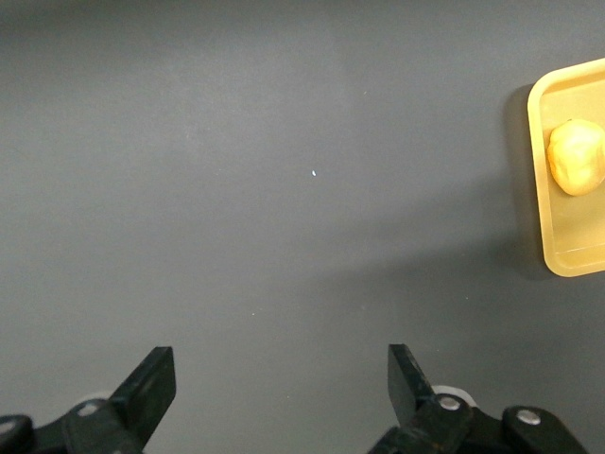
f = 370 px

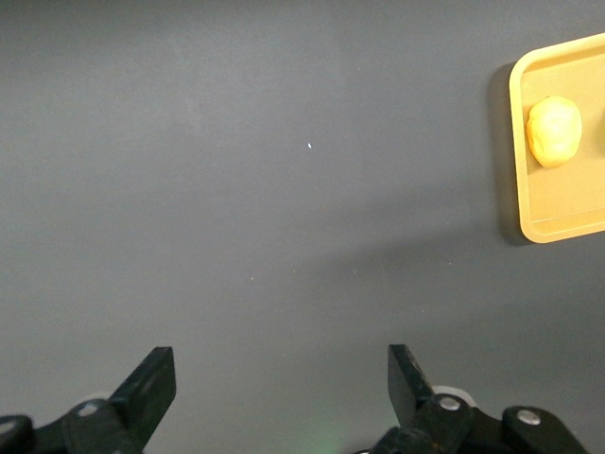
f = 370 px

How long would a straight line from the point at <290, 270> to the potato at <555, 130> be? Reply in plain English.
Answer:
Approximately 40.7 cm.
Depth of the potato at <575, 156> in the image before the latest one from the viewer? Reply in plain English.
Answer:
The potato at <575, 156> in the image before the latest one sits about 43.2 cm away.
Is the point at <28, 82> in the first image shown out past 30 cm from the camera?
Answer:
yes
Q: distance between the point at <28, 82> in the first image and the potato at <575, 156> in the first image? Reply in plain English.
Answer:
Somewhere around 69.1 cm.
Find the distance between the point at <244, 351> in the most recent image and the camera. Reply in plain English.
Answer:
The depth is 60.7 cm.
